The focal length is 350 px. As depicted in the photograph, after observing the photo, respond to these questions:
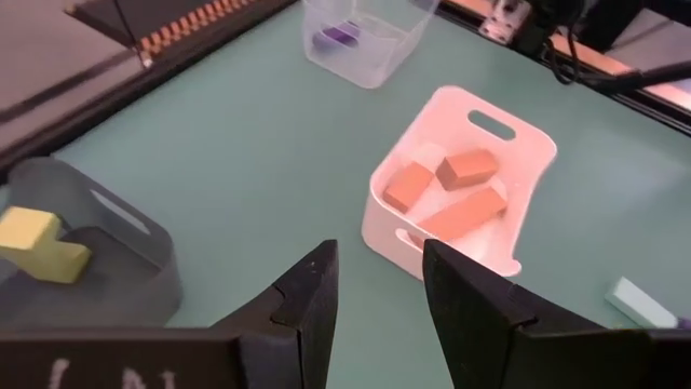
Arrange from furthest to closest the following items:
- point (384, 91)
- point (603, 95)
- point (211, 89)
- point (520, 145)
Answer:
point (603, 95) > point (384, 91) > point (211, 89) > point (520, 145)

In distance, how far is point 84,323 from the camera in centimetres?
27.1

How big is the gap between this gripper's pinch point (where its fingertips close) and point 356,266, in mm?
234

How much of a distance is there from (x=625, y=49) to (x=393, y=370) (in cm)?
105.5

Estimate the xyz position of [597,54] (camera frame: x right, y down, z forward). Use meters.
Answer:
(0.470, -0.270, 0.651)

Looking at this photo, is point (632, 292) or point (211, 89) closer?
point (632, 292)

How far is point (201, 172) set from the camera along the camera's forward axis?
0.37 meters

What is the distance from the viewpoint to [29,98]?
4.721 feet

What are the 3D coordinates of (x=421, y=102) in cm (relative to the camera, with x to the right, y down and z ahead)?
(10.2, -13.4, 48.7)

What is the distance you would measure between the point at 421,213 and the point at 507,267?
11.9cm

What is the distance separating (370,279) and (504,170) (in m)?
0.21

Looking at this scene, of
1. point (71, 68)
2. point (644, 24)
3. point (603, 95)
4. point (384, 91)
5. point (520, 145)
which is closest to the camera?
point (520, 145)

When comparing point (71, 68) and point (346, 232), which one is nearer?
point (346, 232)

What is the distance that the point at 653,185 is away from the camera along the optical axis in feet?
1.55

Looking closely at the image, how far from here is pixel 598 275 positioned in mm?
378

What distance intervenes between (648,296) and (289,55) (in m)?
0.52

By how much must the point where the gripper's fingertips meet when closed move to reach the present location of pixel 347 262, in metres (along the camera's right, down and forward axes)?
(-0.011, 0.043, 0.230)

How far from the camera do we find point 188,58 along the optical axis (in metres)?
0.43

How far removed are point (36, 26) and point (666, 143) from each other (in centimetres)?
241.0

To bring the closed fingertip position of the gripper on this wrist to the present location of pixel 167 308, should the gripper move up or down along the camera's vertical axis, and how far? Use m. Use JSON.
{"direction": "down", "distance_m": 0.065}

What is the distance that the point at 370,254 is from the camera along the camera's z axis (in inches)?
13.70

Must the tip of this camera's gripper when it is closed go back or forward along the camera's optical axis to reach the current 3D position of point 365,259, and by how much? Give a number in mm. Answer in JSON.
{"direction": "forward", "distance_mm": 234}

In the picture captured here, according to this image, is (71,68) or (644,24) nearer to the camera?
(644,24)

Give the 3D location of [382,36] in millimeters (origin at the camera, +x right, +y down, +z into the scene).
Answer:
(55, -260, 561)

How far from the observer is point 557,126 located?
0.51 m

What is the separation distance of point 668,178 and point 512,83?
0.25 m

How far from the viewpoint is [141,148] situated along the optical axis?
1.209 feet
